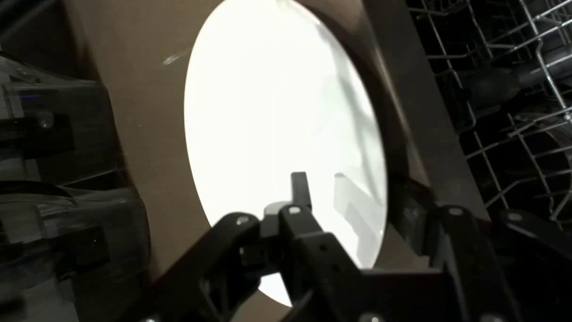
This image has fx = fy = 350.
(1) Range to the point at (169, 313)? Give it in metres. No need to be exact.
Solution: The point at (169, 313) lies at roughly 0.08 metres from the camera.
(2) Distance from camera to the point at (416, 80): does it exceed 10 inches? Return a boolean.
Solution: False
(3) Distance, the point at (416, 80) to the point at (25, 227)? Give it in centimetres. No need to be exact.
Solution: The estimated distance from the point at (25, 227) to the point at (416, 80) is 49 centimetres.
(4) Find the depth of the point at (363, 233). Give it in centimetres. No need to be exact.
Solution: The point at (363, 233) has a depth from the camera of 18 centimetres.
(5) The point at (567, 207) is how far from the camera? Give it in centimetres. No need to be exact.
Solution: The camera sees the point at (567, 207) at a depth of 38 centimetres.
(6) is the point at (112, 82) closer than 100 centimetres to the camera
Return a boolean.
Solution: True
